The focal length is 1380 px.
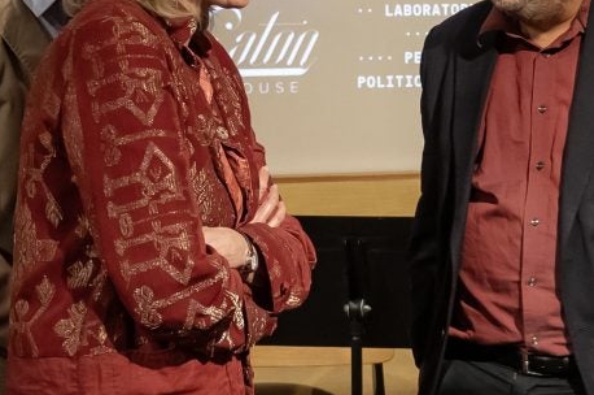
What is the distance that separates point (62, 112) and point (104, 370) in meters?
0.34

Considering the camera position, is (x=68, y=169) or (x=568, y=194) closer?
(x=68, y=169)

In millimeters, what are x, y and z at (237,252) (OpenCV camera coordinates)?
(-79, 75, 1898)

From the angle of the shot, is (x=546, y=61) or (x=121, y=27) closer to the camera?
(x=121, y=27)

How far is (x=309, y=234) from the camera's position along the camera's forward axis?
3.20 m

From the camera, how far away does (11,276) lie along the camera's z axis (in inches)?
83.5

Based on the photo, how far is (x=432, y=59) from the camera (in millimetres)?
2698

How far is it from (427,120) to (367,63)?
1.56m

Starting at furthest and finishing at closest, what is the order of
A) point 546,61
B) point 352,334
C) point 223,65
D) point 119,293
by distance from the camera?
1. point 352,334
2. point 546,61
3. point 223,65
4. point 119,293

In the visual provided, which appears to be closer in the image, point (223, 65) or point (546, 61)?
point (223, 65)

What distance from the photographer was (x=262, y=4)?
13.8ft

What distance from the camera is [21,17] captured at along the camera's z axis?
227cm

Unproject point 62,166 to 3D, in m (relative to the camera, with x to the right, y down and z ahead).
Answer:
(-0.30, -0.04, 1.83)

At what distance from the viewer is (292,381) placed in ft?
14.6

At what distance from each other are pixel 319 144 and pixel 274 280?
2.36 meters

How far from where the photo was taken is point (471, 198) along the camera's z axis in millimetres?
2537

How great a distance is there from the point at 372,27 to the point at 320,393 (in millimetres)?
1170

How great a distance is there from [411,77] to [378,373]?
917 mm

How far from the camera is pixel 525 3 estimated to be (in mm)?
2491

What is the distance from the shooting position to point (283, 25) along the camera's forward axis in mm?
4228

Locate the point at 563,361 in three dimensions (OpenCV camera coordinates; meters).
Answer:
(0.47, 0.29, 2.40)

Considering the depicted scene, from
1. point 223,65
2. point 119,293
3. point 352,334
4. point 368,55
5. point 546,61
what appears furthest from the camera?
point 368,55

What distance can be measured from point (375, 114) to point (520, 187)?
1.81m
